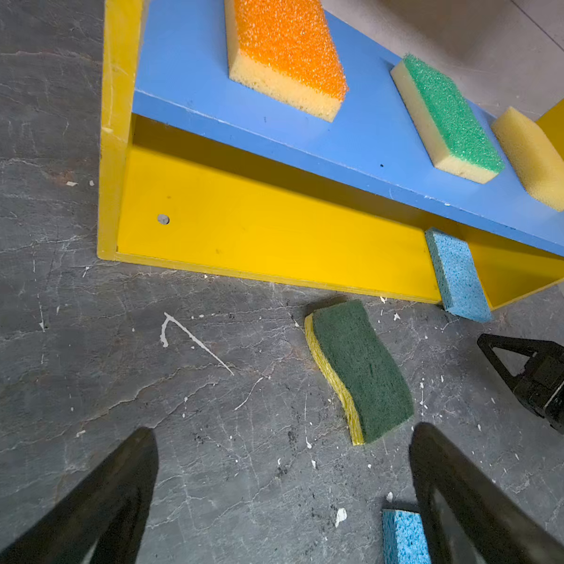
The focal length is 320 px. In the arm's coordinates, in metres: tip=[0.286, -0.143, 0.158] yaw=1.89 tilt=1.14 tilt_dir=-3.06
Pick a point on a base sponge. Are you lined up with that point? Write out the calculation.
Base sponge: pixel (458, 276)
Going straight down, the gripper lands at: (180, 480)
Error right in the image ≈ 0.317 m
Error up in the image ≈ 0.224 m
Image right, in the arm's axes = (cos(yaw), sin(yaw)) = (cos(1.89), sin(1.89)) = (-0.314, 0.949)
Image up, in the arm's axes = (-sin(yaw), cos(yaw)) = (-0.949, -0.314)
Move = error right × image right + error up × image up = 0.317 × (-0.314, 0.949) + 0.224 × (-0.949, -0.314) = (-0.312, 0.230) m
New position = tip + move = (0.286, -0.143) + (-0.312, 0.230) = (-0.026, 0.087) m
Length of the move = √((-0.312)² + 0.230²) = 0.388 m
Lined up (within 0.02 m)? 0.388 ≥ 0.02, so no
